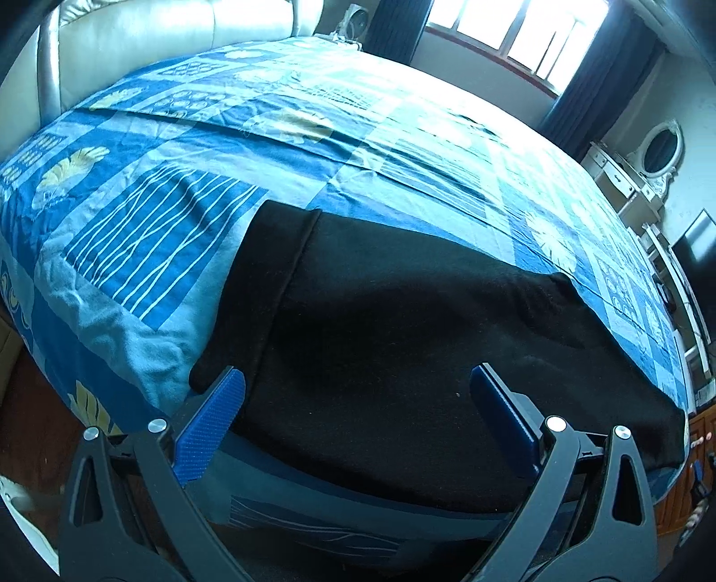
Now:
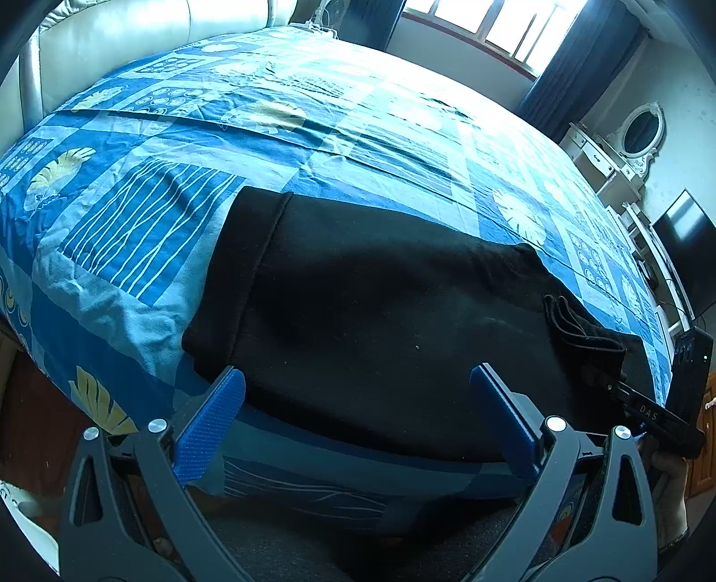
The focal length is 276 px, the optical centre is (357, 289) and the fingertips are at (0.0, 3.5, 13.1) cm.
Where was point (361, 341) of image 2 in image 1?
[396, 388]
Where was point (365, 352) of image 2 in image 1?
[400, 400]
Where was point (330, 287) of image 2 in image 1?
[364, 323]
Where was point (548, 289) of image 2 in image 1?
[584, 323]
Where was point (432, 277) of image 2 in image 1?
[473, 312]
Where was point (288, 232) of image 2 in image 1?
[317, 255]
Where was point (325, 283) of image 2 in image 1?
[358, 318]
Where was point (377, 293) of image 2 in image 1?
[415, 331]
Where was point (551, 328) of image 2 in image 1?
[586, 365]
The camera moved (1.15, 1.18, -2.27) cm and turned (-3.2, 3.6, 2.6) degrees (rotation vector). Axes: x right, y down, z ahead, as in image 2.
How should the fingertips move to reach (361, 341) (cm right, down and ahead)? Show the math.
Same point in image 1: (396, 388)
Lens distortion: too large to triangulate
Depth: about 16.1 cm
Right of the camera = (x - centre x) * depth / focal length = (361 - 357) * 16.1 / 276 = 0.2 cm
Down from the camera = (y - centre y) * depth / focal length = (341 - 289) * 16.1 / 276 = 3.0 cm
Offset = (right, down, depth) - fingertips = (0.2, 3.0, 16.1) - (0.0, 3.5, 13.1) = (0.2, -0.5, 3.0) cm
Between the fingers? no
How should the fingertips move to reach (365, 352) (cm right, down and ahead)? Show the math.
Same point in image 1: (400, 400)
Lens distortion: too large to triangulate
Depth: about 15.9 cm
Right of the camera = (x - centre x) * depth / focal length = (365 - 357) * 15.9 / 276 = 0.5 cm
Down from the camera = (y - centre y) * depth / focal length = (352 - 289) * 15.9 / 276 = 3.6 cm
Offset = (right, down, depth) - fingertips = (0.5, 3.6, 15.9) - (0.0, 3.5, 13.1) = (0.5, 0.1, 2.8) cm
Between the fingers? no
